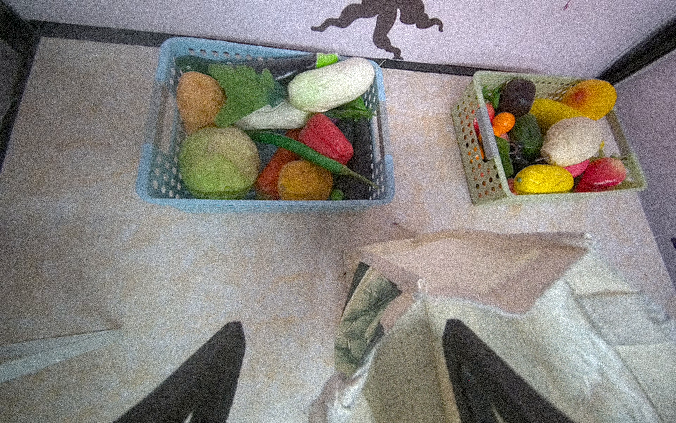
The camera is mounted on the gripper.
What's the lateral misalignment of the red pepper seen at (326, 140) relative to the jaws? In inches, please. left 0.7 inches
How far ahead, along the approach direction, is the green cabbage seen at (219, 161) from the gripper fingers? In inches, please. 7.9 inches
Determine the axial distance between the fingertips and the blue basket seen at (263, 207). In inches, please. 8.0 inches
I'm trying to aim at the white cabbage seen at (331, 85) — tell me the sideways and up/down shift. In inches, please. left 0.4 inches, up 3.0 inches
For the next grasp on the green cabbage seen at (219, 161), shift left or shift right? left
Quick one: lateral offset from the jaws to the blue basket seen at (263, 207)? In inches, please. left 3.8 inches
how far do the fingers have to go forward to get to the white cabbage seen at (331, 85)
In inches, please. 10.7 inches
